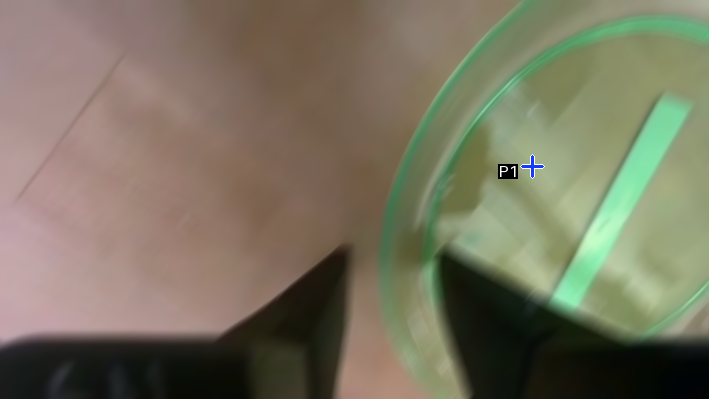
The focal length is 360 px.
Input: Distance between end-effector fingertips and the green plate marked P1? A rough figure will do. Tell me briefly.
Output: 2in from the fingertips.
